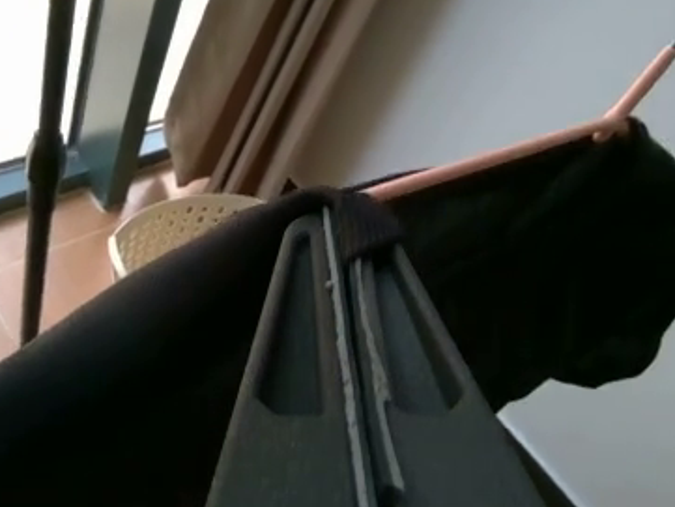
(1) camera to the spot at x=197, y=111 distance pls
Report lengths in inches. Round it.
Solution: 58 inches.
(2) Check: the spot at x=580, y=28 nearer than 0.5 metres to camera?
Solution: No.
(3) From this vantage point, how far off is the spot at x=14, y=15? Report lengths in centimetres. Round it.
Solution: 126 centimetres.
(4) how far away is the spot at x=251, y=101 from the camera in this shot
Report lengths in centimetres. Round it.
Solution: 140 centimetres.
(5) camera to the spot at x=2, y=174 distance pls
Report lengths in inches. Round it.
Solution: 57 inches.
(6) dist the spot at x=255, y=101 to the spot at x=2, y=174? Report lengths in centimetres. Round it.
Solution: 65 centimetres.
